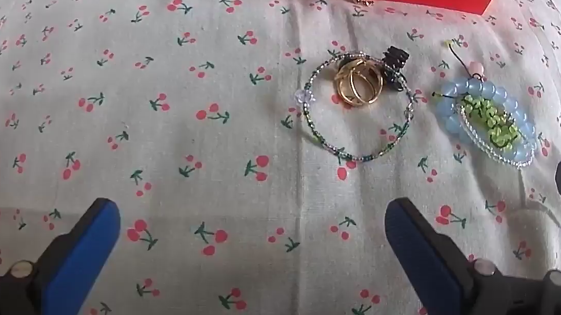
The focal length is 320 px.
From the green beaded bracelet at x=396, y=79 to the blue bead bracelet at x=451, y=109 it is 4 centimeters.
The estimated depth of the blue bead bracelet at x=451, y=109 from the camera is 16 centimeters.
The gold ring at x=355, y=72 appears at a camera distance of 18 centimeters.
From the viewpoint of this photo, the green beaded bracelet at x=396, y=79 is 17 centimeters away.
